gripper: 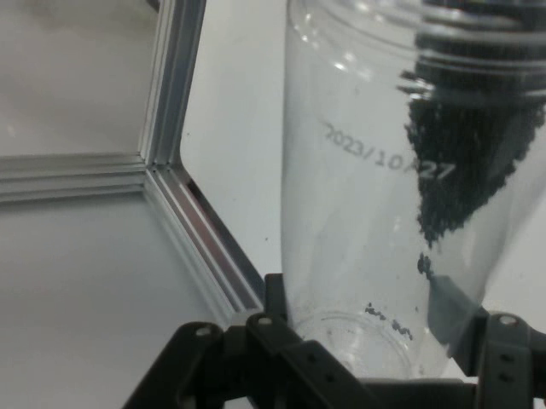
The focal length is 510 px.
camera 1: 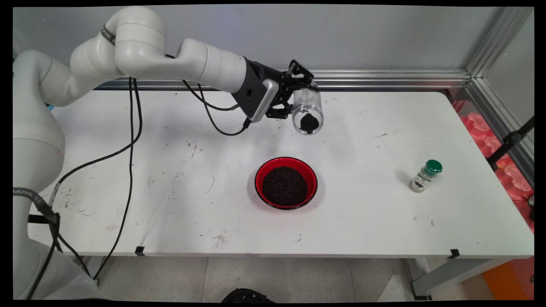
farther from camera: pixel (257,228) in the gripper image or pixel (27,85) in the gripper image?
pixel (27,85) in the gripper image
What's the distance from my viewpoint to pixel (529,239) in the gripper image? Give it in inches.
13.4 inches
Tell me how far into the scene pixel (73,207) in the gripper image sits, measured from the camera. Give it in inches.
36.9 inches
